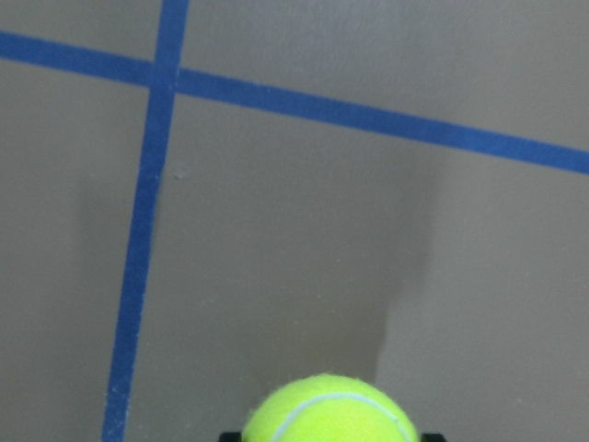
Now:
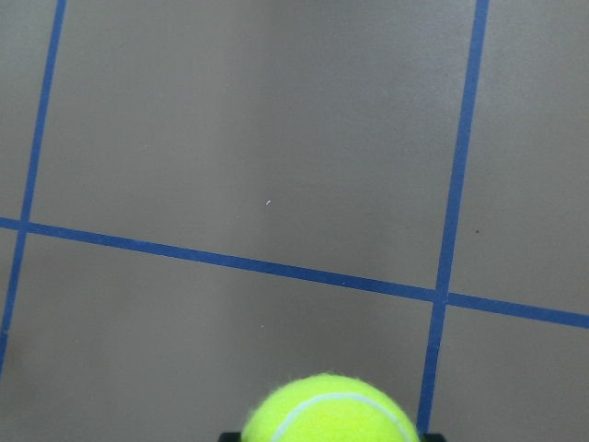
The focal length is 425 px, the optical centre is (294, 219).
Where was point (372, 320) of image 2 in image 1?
[23, 125]
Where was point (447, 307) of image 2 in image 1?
[177, 98]
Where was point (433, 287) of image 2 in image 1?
[151, 57]
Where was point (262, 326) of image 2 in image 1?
out of view
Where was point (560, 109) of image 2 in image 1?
out of view
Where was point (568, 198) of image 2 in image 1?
out of view
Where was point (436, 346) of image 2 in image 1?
[155, 176]
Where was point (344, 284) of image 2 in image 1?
out of view
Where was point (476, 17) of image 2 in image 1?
out of view
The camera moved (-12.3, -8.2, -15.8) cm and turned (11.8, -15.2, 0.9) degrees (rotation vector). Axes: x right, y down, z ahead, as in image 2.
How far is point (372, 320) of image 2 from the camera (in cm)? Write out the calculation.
In image 1: (23, 125)
Lens distortion: small
Without the rotation = (23, 125) rotated by (-11.8, 15.2, -0.9) degrees = (165, 223)
Shift in x = 165 − 372 = -207 px
Pixels from centre = 165 − 294 = -129 px
Depth = (focal length × move right − pixels from centre × move ahead) ÷ shift = (425 × (-12.3) − (-129) × (-15.8)) ÷ (-207) = (-5227.5 − 2038.2) ÷ (-207) = -7265.7 ÷ (-207) = 35.1 cm
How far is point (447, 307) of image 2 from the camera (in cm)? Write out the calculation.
In image 1: (177, 98)
Lens distortion: small
Without the rotation = (177, 98) rotated by (-11.8, 15.2, -0.9) degrees = (294, 192)
Shift in x = 294 − 447 = -153 px
Pixels from centre = 294 − 294 = 0 px
Depth = (focal length × move right − pixels from centre × move ahead) ÷ shift = (425 × (-12.3) − 0 × (-15.8)) ÷ (-153) = (-5227.5 − 0) ÷ (-153) = -5227.5 ÷ (-153) = 34.2 cm
